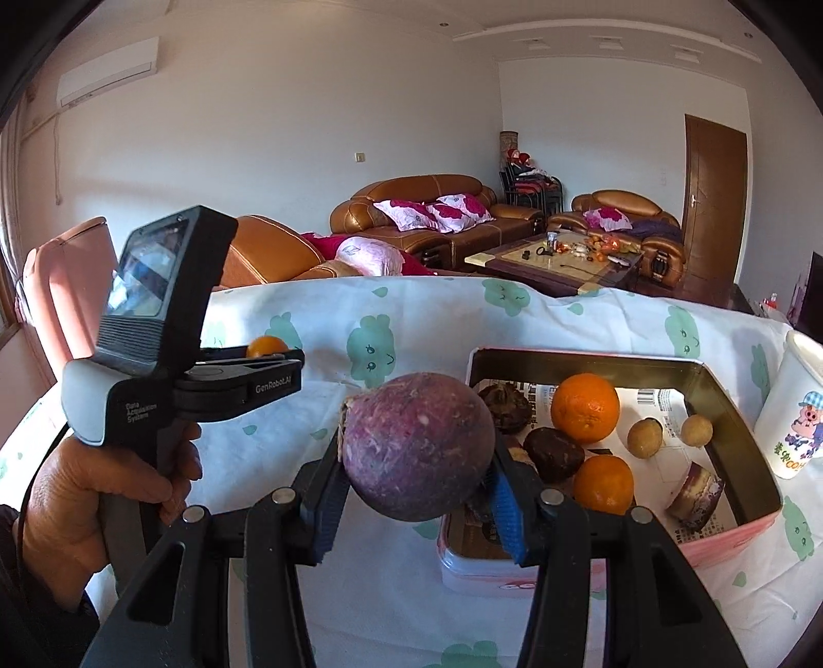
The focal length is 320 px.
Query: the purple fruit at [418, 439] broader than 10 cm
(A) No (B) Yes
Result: A
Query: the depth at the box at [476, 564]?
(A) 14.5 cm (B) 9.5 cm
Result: B
